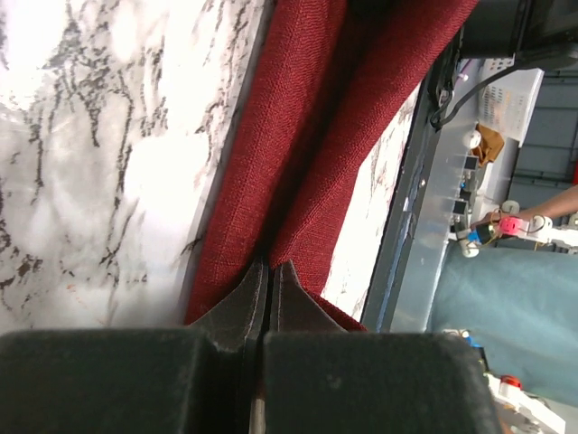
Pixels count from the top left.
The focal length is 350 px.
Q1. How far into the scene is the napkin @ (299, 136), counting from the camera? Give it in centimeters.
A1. The napkin @ (299, 136) sits about 14.6 centimeters away.

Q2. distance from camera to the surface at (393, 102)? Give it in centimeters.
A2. The surface at (393, 102) sits about 14.2 centimeters away.

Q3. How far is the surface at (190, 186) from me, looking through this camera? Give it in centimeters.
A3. Estimated at 11.5 centimeters.

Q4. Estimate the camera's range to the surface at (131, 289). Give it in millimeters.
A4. The depth is 103 millimeters.

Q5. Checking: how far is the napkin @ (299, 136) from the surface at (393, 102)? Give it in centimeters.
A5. Somewhere around 4.0 centimeters.

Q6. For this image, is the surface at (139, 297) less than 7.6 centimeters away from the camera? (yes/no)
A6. No

